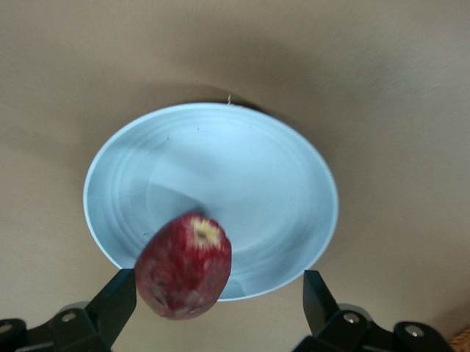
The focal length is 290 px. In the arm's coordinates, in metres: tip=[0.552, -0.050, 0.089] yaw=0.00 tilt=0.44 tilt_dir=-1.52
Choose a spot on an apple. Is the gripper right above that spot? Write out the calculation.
Apple: pixel (184, 265)
Where the gripper would land: (222, 196)
Gap right in the picture ~ -0.025 m
Gap up in the picture ~ -0.011 m
Picture right, in the arm's axes = (cos(yaw), sin(yaw)) = (cos(0.00), sin(0.00)) = (1.000, 0.000)
Picture up, in the arm's axes = (-sin(yaw), cos(yaw)) = (0.000, 1.000)
Move = gap right * picture right + gap up * picture up = -0.025 * (1.000, 0.000) + (-0.011) * (0.000, 1.000) = (-0.025, -0.011) m
Target = tip + move = (0.552, -0.050) + (-0.025, -0.011) = (0.527, -0.061) m
Length of the move = sqrt((-0.025)**2 + (-0.011)**2) = 0.027 m
Lined up (within 0.02 m)? 0.027 >= 0.02, so no
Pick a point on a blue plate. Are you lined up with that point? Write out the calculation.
Blue plate: pixel (294, 183)
Where the gripper would land: (222, 196)
Gap right in the picture ~ 0.060 m
Gap up in the picture ~ 0.012 m
Picture right, in the arm's axes = (cos(yaw), sin(yaw)) = (cos(0.00), sin(0.00)) = (1.000, 0.000)
Picture up, in the arm's axes = (-sin(yaw), cos(yaw)) = (0.000, 1.000)
Move = gap right * picture right + gap up * picture up = 0.060 * (1.000, 0.000) + 0.012 * (0.000, 1.000) = (0.060, 0.012) m
Target = tip + move = (0.552, -0.050) + (0.060, 0.012) = (0.612, -0.038) m
Length of the move = sqrt(0.060**2 + 0.012**2) = 0.061 m
Lined up (within 0.02 m)? 0.061 >= 0.02, so no
